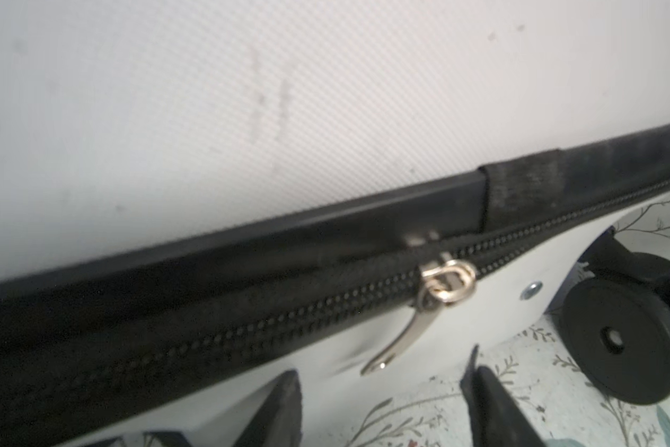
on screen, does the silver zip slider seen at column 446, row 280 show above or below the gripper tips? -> The silver zip slider seen at column 446, row 280 appears above the gripper tips in the photo.
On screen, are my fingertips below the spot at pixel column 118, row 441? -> No.
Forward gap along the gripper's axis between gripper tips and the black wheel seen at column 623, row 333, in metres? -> Something like 0.059 metres.
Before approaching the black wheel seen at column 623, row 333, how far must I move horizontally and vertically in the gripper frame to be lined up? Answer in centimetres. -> The gripper should go 11.5 centimetres to the right and 4.8 centimetres down.
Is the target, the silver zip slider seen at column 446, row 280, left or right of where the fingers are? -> Right, that's it.
